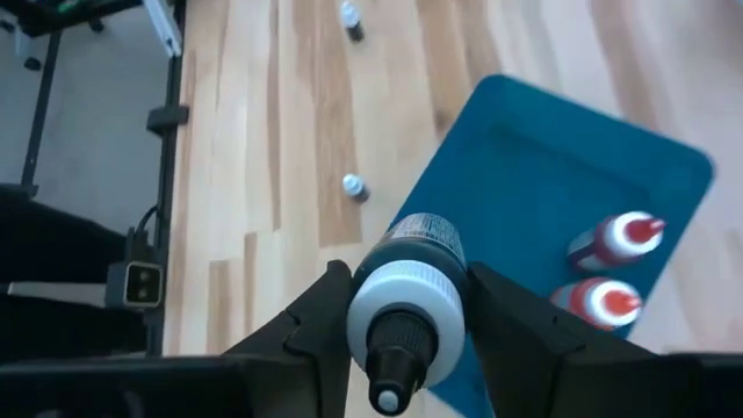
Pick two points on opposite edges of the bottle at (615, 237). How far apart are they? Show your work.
Real size ≈ 3.3 cm
Edges: (609, 217), (623, 264)
Size in pixels = √((623 − 609)² + (264 − 217)²) = 49 px
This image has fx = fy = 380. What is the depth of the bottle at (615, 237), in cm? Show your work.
Depth = focal length × real size ÷ size in pixels = 380 × 3.3 ÷ 49 = 25.6 cm
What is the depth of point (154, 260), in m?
0.42
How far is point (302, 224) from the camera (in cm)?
40.5
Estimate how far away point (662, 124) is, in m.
0.35
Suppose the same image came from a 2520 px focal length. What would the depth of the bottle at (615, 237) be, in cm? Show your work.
Depth = focal length × real size ÷ size in pixels = 2520 × 3.3 ÷ 49 = 169.7 cm
